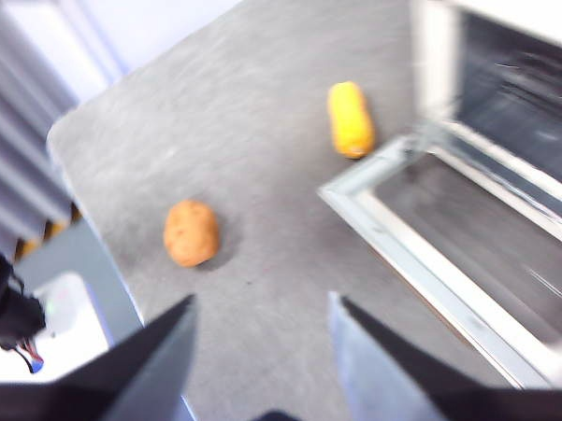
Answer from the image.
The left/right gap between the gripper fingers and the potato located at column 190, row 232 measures 9.1 cm left.
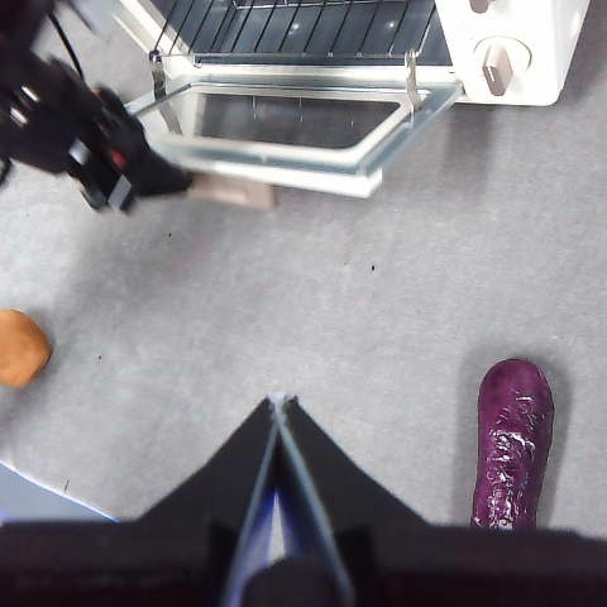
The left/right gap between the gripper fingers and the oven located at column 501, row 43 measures 14.0 cm right.
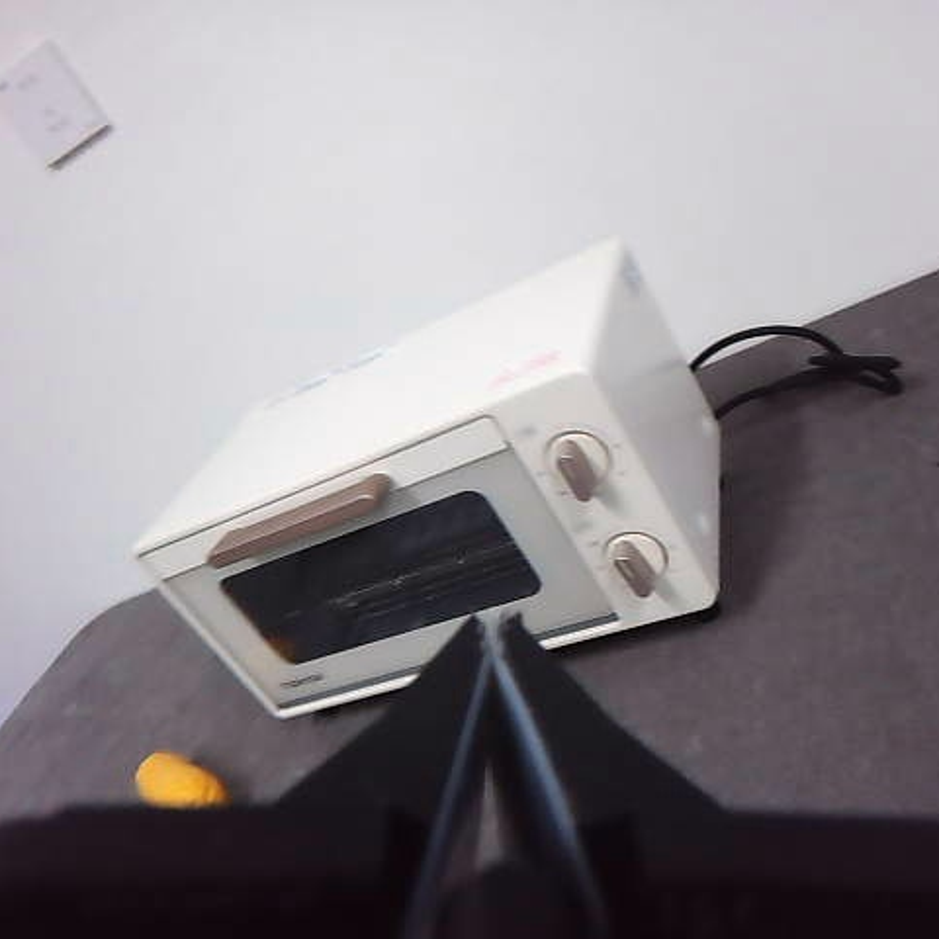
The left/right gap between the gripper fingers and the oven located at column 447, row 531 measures 3.2 cm left.
